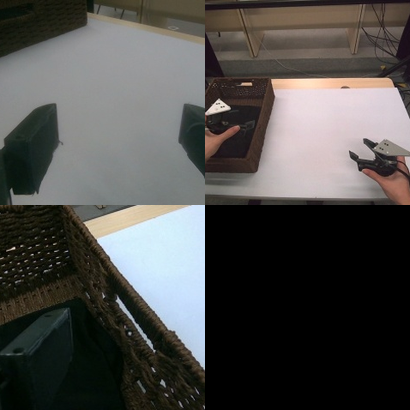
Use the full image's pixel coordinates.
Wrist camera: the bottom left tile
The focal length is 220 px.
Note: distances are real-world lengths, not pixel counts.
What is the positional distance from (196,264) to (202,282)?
0.133 ft

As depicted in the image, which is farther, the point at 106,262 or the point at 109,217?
the point at 109,217

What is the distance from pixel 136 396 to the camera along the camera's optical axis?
0.229 metres

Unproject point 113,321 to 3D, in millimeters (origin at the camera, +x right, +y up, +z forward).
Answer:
(13, -15, 236)

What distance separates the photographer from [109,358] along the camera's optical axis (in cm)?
24.2

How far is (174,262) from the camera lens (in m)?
0.356

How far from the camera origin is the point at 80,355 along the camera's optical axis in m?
0.246

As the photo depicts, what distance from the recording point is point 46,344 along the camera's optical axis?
0.261 feet

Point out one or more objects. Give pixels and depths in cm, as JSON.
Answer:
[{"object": "black cloth", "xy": [97, 385], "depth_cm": 22.3}]

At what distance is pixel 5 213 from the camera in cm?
27.0

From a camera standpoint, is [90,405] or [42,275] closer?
[90,405]

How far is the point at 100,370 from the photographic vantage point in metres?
0.231

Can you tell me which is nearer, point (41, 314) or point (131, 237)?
point (41, 314)

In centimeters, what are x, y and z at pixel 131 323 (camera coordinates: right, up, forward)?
(3.0, -1.6, 21.8)

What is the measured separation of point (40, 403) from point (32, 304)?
10.30 inches

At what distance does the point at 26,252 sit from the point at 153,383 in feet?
0.782

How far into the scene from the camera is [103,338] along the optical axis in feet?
0.848
